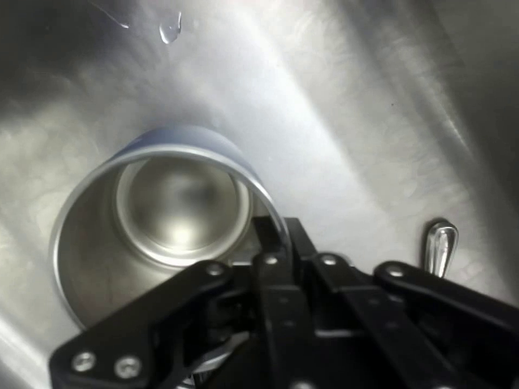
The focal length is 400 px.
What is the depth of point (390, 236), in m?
0.299
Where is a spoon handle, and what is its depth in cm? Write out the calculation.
Location: (440, 248)
Edge pixels: (426, 243), (454, 252)
Span in pixels = √((454 - 426)² + (252 - 243)²) = 29 px
True span ≈ 2.3 cm
Distance = focal length × true span / span in pixels = 400 × 2.3 / 29 = 31.7 cm
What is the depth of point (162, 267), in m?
0.216
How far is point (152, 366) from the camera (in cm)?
8.7
